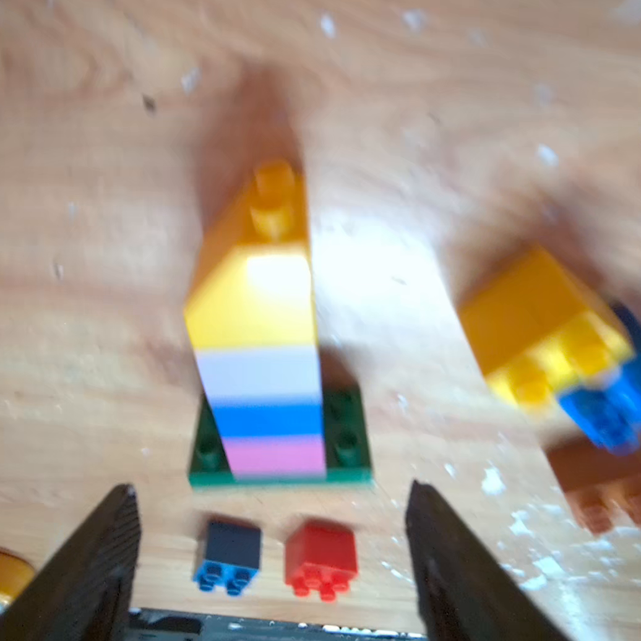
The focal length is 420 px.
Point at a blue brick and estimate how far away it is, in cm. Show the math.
Pixel: (231, 565)
Endpoints: (204, 554), (259, 564)
Size in the image = √((259 − 204)² + (564 − 554)²) = 56 px
Actual size ≈ 3.1 cm
Distance = focal length × actual size ÷ size in the image = 420 × 3.1 ÷ 56 = 23.2 cm
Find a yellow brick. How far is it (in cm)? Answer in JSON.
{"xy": [544, 333], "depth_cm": 10.9}
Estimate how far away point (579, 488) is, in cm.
16.9
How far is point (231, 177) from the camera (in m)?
0.11
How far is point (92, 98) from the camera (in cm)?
10.1
